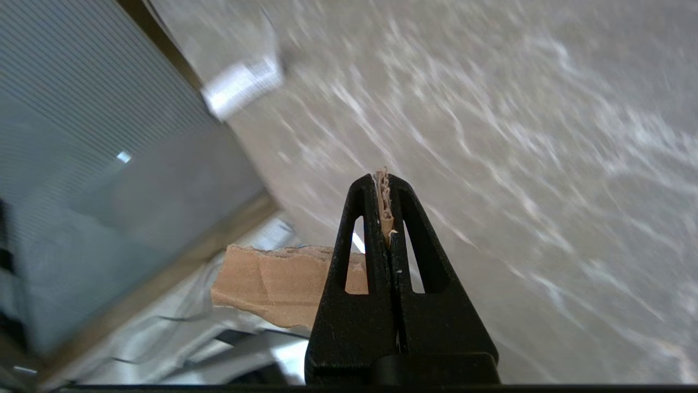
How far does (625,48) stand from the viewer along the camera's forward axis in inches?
8.98

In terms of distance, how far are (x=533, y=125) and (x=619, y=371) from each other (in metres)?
0.14

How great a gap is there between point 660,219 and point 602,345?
0.235 ft

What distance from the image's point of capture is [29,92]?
0.70 metres

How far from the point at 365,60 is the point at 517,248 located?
0.19 metres

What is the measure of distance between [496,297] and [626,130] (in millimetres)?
126

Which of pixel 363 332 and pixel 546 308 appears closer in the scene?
pixel 363 332

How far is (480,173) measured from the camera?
0.21m

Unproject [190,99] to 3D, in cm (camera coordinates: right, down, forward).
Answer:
(-40.1, -24.6, 88.6)

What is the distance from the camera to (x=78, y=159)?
81.5cm

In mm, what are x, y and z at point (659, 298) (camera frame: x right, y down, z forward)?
(140, 46, 157)

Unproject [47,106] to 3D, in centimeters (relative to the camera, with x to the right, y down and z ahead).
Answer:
(-62.9, -18.9, 72.9)

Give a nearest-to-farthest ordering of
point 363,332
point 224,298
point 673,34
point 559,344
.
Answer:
1. point 363,332
2. point 224,298
3. point 559,344
4. point 673,34

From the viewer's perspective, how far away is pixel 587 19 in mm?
249

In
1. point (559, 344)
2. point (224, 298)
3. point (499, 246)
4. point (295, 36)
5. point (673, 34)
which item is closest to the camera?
point (224, 298)

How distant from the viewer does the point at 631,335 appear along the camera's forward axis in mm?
153

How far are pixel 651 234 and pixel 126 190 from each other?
106.5 centimetres

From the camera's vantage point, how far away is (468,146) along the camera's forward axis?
225mm

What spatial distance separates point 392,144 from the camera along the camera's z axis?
0.794 ft

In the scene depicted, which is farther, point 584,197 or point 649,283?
point 584,197

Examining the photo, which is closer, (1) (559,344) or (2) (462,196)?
(1) (559,344)

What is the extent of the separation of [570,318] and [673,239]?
64 millimetres

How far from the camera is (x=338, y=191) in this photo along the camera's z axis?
0.771ft
